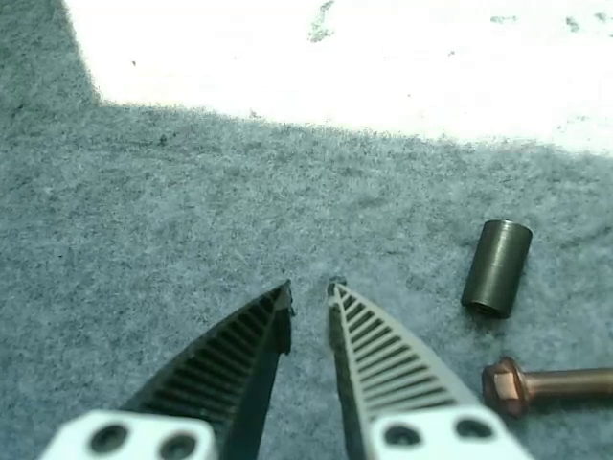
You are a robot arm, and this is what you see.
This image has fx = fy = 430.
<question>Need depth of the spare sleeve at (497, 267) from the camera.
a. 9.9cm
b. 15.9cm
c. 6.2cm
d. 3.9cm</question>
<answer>b</answer>
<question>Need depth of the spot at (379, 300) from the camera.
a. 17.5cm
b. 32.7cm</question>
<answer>a</answer>
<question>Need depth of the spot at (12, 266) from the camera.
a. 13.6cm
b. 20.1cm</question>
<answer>b</answer>
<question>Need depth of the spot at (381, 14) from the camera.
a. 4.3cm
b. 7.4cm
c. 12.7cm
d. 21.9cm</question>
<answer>d</answer>
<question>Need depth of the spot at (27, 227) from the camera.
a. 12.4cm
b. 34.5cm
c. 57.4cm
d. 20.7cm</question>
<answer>d</answer>
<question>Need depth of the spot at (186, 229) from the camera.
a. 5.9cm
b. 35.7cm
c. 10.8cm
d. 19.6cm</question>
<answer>d</answer>
